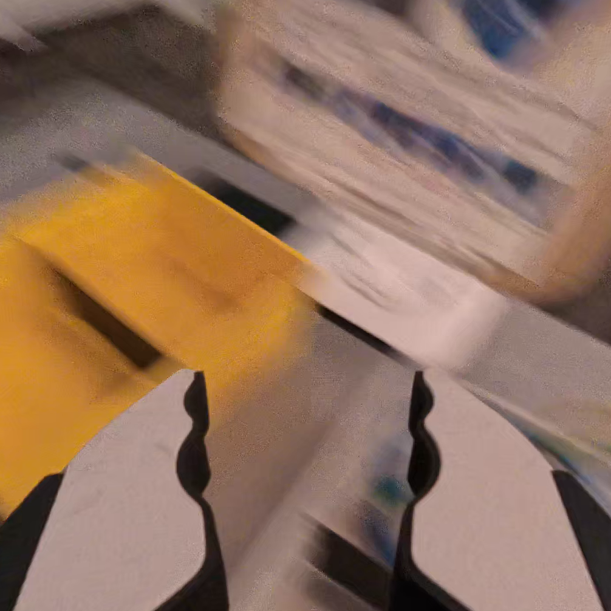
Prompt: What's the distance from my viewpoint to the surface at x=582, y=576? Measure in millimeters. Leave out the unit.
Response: 64

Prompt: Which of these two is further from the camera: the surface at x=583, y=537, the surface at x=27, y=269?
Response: surface at x=27, y=269

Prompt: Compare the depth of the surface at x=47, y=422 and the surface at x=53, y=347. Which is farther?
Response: surface at x=53, y=347

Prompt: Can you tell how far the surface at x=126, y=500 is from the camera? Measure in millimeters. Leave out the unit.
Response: 81

